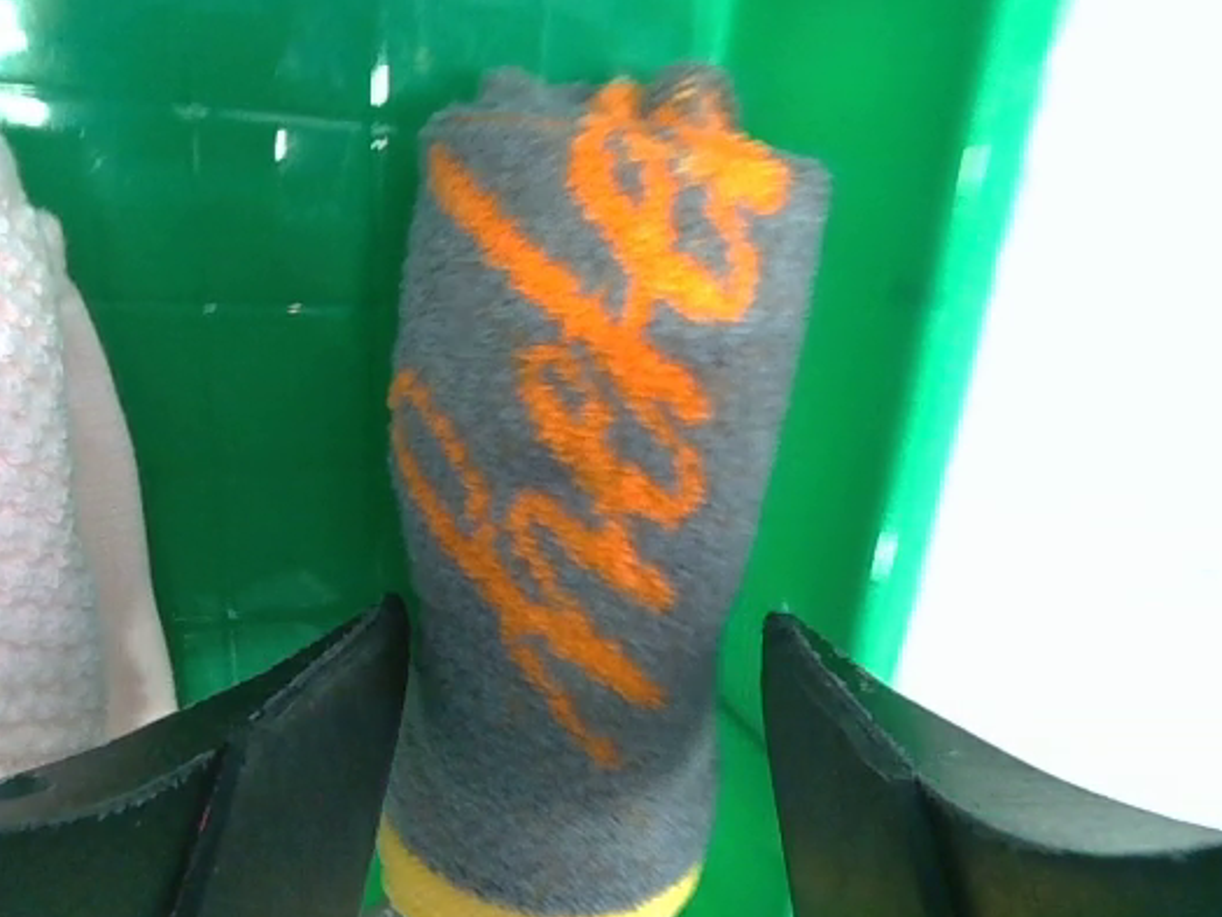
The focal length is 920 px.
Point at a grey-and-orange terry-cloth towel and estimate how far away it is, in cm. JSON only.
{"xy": [614, 255], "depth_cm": 10.5}
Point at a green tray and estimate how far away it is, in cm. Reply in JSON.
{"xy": [211, 110], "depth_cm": 12.7}
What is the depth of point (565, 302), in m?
0.106
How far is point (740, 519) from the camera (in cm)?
12.3
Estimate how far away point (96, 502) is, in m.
0.122
